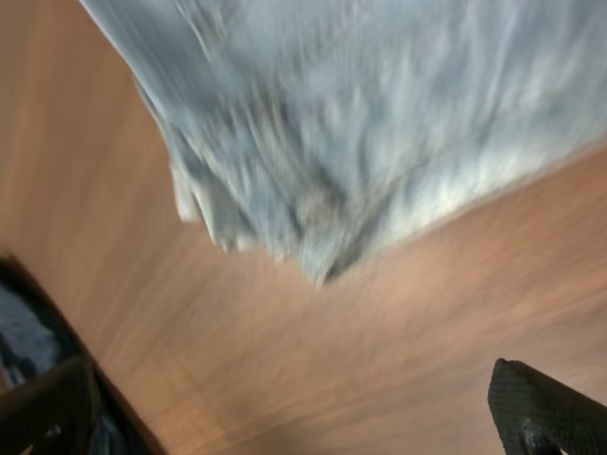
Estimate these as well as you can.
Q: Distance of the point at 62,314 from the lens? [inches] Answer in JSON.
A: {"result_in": 19.2}
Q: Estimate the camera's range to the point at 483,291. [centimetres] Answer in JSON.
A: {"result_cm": 17.8}
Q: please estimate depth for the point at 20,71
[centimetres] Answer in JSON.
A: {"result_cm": 37.3}
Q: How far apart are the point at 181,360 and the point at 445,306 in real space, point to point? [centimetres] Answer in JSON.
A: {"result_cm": 24.6}
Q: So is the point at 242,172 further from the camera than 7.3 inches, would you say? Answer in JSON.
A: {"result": true}
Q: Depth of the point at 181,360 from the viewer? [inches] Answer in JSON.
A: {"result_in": 13.8}
